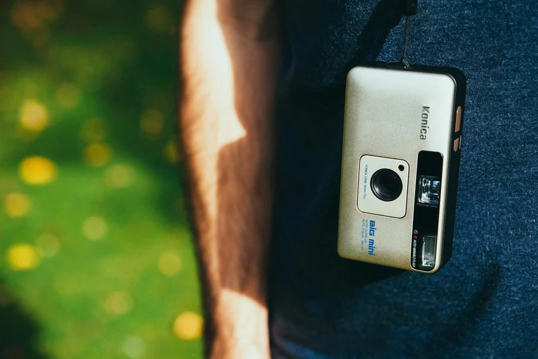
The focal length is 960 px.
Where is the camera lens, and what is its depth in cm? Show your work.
Position in the image: (386, 185)
Edges: (376, 171), (396, 198)
Size in pixels = √((396 - 376)² + (198 - 171)²) = 34 px
Real size ≈ 2.0 cm
Distance from the camera = focal length · real size / size in pixels = 960 · 2.0 / 34 = 56.5 cm
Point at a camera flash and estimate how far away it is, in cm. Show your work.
Position in the image: (428, 251)
Edges: (427, 268), (429, 234)
Size in pixels = √((429 - 427)² + (268 - 234)²) = 34 px
Real size ≈ 2.0 cm
Distance from the camera = focal length · real size / size in pixels = 960 · 2.0 / 34 = 56.5 cm
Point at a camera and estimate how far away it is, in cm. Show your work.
Position in the image: (400, 164)
Edges: (395, 267), (409, 67)
Size in pixels = √((409 - 395)² + (267 - 67)²) = 200 px
Real size ≈ 11.6 cm
Distance from the camera = focal length · real size / size in pixels = 960 · 11.6 / 200 = 55.7 cm
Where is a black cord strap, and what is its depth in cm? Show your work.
Position in the image: (406, 42)
Edges: (405, 67), (408, 15)
Size in pixels = √((408 - 405)² + (67 - 15)²) = 52 px
Real size ≈ 3.0 cm
Distance from the camera = focal length · real size / size in pixels = 960 · 3.0 / 52 = 55.4 cm
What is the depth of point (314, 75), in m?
0.61
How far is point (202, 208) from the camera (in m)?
0.71
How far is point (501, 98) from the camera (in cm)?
54.6
